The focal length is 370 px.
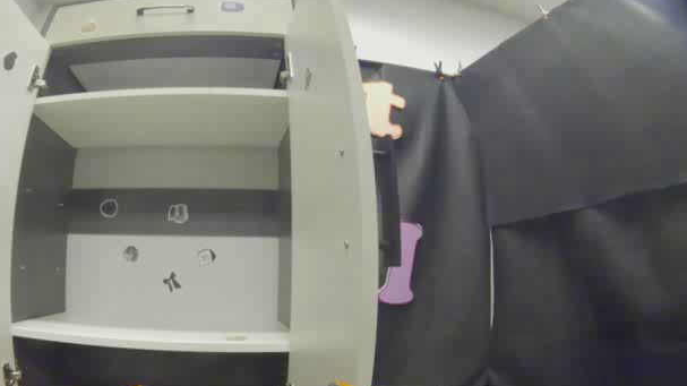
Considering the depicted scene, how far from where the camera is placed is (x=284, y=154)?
751 millimetres

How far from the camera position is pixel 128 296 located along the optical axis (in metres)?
0.66

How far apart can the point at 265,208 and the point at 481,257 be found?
0.79 m

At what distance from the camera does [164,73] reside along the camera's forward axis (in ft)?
2.33

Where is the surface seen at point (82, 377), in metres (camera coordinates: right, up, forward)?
(-0.540, -0.448, 0.526)

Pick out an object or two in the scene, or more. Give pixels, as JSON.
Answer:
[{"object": "cabinet", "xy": [153, 332]}]

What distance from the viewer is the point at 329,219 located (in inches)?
15.09

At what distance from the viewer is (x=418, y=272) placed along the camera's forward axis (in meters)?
1.12

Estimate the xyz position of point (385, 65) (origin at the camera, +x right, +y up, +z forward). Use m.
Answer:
(0.196, 0.566, 1.345)

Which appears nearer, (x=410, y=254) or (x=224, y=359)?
(x=224, y=359)

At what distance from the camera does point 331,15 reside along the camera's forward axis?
393mm

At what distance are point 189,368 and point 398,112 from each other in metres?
1.12

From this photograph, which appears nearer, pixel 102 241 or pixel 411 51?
pixel 102 241

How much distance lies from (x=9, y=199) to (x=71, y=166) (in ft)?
0.99

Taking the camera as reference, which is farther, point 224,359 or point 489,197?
point 489,197

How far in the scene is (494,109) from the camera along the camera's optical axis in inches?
48.17

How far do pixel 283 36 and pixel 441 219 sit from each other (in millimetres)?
819

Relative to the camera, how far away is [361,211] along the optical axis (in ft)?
1.01
